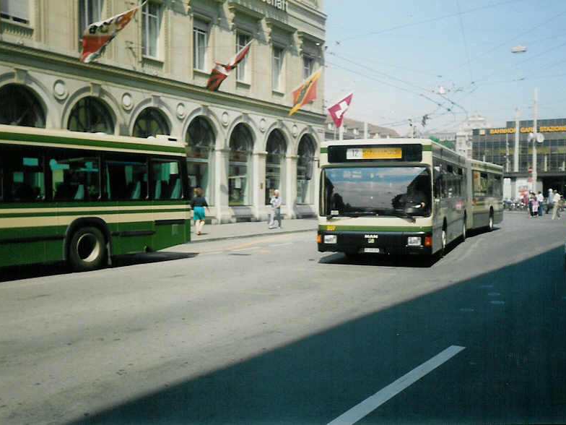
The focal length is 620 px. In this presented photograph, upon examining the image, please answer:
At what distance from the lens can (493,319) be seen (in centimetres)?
741

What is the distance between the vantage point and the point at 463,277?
1136cm

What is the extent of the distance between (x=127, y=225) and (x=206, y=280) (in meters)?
3.35

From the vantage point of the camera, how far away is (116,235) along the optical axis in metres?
13.3

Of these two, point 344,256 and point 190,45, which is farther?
point 190,45

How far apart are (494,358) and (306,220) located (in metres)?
29.5

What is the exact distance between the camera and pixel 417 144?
12746 millimetres

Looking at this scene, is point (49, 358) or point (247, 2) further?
point (247, 2)

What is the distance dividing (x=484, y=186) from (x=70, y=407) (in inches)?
888

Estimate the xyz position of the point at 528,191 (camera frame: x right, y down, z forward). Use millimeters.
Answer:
(21684, -1879, 54129)

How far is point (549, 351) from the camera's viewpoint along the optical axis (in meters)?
5.90

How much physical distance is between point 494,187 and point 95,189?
767 inches

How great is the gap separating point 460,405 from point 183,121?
78.2 feet

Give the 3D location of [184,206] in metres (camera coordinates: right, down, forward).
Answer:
(-2.42, -0.15, 15.12)

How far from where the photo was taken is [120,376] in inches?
202

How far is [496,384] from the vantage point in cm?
488

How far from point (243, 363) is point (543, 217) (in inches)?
1393

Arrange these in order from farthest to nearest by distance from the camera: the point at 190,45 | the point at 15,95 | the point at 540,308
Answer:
the point at 190,45 > the point at 15,95 > the point at 540,308

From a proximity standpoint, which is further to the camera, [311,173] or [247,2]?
[247,2]

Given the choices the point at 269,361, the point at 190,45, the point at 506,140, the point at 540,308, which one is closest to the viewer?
the point at 269,361

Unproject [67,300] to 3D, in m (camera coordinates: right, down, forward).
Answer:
(-3.12, 1.27, 8.94)

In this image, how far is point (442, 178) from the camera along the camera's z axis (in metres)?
14.3

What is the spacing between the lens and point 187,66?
88.5 feet
